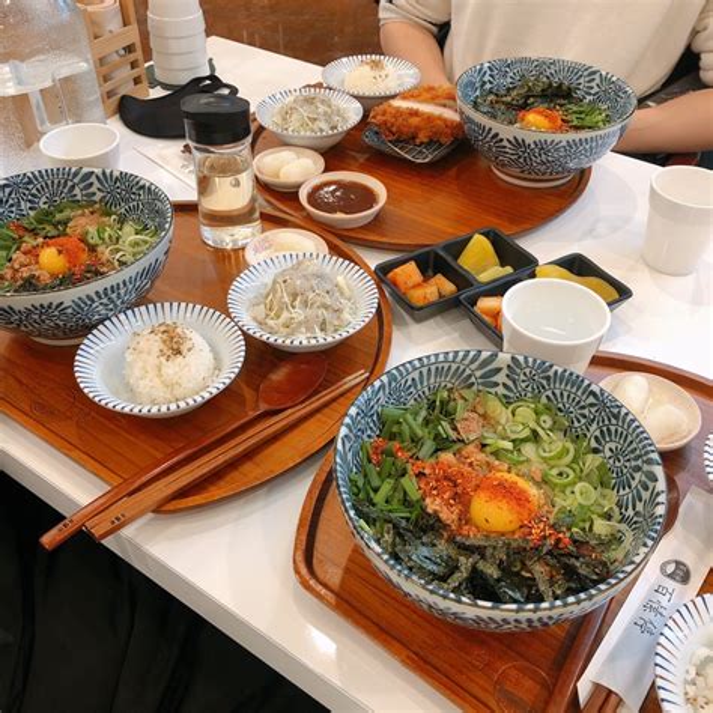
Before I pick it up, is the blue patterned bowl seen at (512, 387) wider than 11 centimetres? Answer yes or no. yes
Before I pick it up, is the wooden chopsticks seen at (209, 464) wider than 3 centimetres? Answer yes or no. no
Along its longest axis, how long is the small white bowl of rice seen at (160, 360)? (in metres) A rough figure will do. 0.12 metres
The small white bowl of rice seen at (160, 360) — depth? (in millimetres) 748 millimetres
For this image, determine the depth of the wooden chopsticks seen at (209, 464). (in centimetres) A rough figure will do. 72 centimetres
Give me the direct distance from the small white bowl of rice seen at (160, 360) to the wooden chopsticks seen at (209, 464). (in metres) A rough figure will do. 0.08 metres
